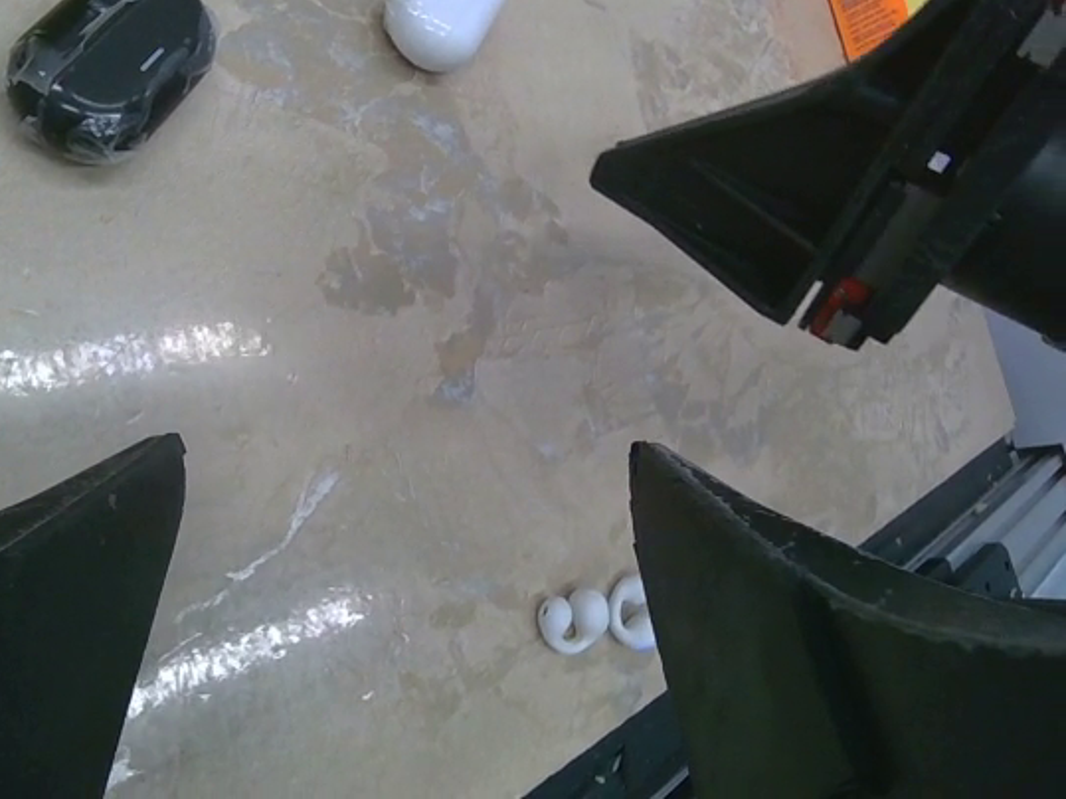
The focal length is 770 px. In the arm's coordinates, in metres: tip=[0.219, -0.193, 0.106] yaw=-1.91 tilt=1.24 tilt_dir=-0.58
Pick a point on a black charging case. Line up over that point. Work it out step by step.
Black charging case: at (119, 52)
Going straight down, the gripper lands at: (225, 500)
Offset right in the image ≈ -0.051 m
Offset up in the image ≈ 0.112 m
Image right, in the arm's axes = (cos(yaw), sin(yaw)) = (cos(-1.91), sin(-1.91)) = (-0.333, -0.943)
Image up, in the arm's axes = (-sin(yaw), cos(yaw)) = (0.943, -0.333)
Move = offset right × image right + offset up × image up = -0.051 × (-0.333, -0.943) + 0.112 × (0.943, -0.333) = (0.123, 0.011) m
Goal = tip + move = (0.219, -0.193) + (0.123, 0.011) = (0.342, -0.182) m
Distance to move = √(0.123² + 0.011²) = 0.123 m
Already lined up (within 0.02 m)? 0.123 ≥ 0.02, so no
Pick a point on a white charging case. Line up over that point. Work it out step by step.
White charging case: at (444, 2)
Going straight down, the gripper lands at: (225, 500)
Offset right in the image ≈ 0.055 m
Offset up in the image ≈ 0.184 m
Image right, in the arm's axes = (cos(yaw), sin(yaw)) = (cos(-1.91), sin(-1.91)) = (-0.333, -0.943)
Image up, in the arm's axes = (-sin(yaw), cos(yaw)) = (0.943, -0.333)
Move = offset right × image right + offset up × image up = 0.055 × (-0.333, -0.943) + 0.184 × (0.943, -0.333) = (0.155, -0.113) m
Goal = tip + move = (0.219, -0.193) + (0.155, -0.113) = (0.374, -0.306) m
Distance to move = √(0.155² + (-0.113)²) = 0.192 m
Already lined up (within 0.02 m)? 0.192 ≥ 0.02, so no
